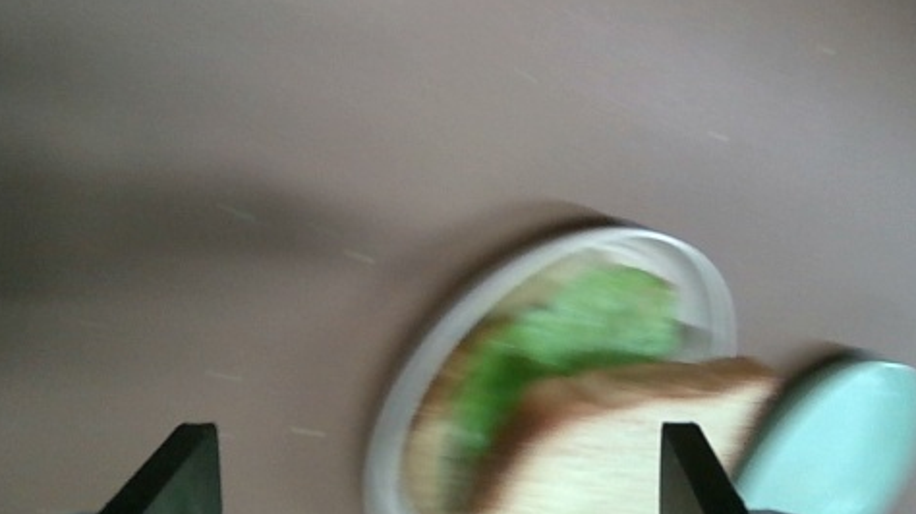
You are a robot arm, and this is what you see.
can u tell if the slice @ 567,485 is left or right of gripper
right
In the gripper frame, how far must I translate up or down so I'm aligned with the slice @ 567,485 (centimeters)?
down by 8.2
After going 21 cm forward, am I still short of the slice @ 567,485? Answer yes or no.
No.
